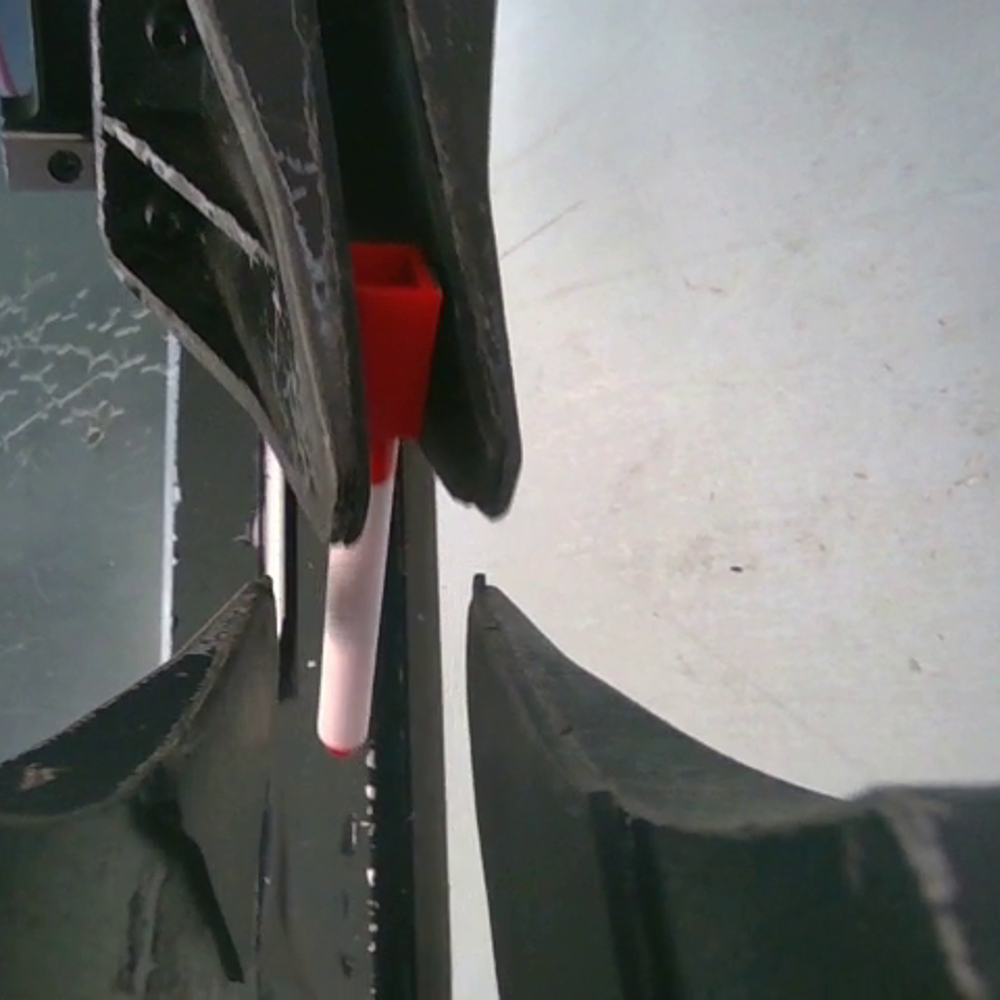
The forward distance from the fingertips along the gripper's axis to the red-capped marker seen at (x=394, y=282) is 16mm.
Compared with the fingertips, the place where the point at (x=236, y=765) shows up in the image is lower.
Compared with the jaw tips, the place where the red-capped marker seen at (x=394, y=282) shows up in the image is higher.
